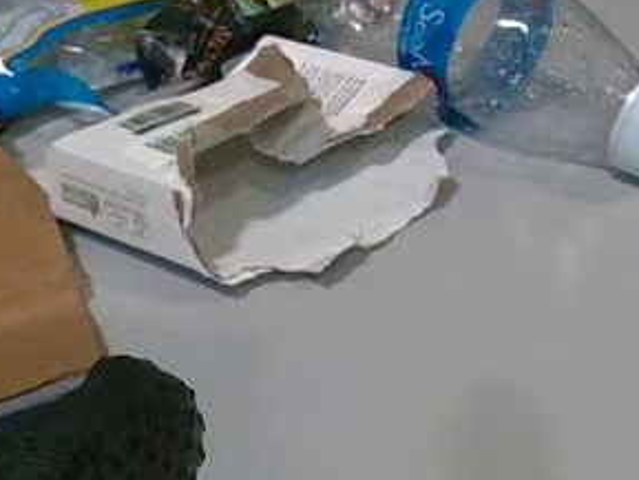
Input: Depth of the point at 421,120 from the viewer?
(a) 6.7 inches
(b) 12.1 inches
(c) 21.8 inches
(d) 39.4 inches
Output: (b)
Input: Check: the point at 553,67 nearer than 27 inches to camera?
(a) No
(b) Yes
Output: (b)
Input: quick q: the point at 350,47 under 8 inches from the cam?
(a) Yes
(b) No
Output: (b)
